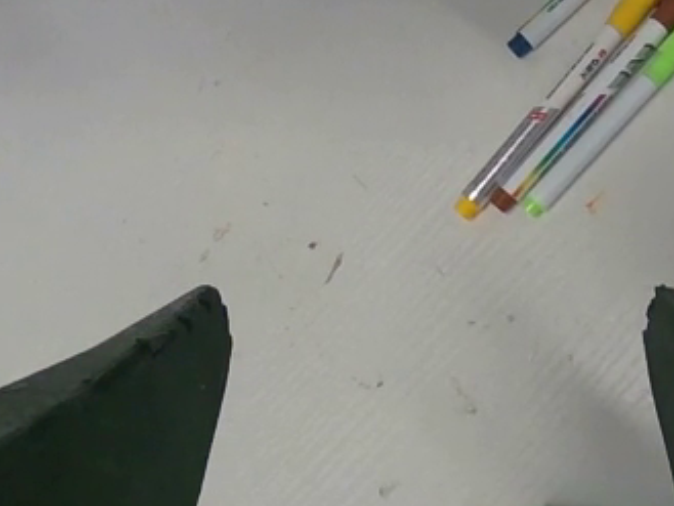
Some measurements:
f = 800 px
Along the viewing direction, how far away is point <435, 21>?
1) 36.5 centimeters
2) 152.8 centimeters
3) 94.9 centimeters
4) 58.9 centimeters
1
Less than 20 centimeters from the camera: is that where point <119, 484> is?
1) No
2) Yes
2
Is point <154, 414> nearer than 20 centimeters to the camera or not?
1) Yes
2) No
1
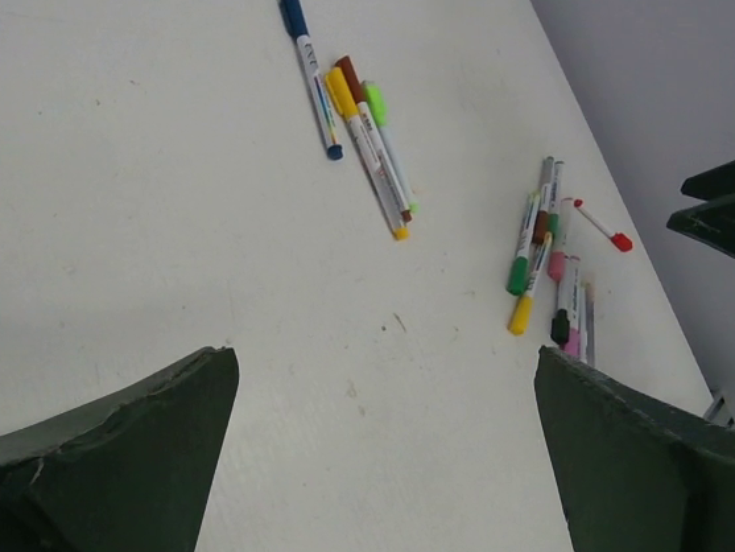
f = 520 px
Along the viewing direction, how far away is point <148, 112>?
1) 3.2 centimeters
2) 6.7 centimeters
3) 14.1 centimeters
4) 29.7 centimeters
4
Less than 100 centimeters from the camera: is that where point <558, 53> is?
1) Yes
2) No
1
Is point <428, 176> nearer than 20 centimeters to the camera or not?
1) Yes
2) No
2
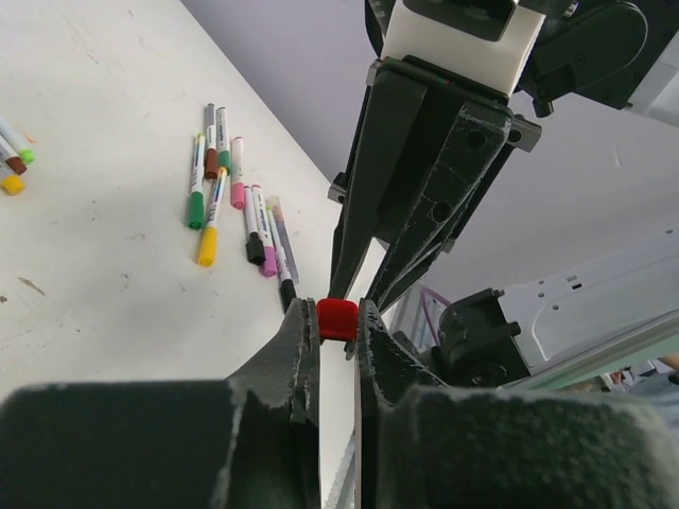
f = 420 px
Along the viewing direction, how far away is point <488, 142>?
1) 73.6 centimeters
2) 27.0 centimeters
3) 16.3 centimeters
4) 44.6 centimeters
3
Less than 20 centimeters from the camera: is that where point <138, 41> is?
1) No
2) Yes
1
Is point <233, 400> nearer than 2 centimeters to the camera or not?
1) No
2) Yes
1
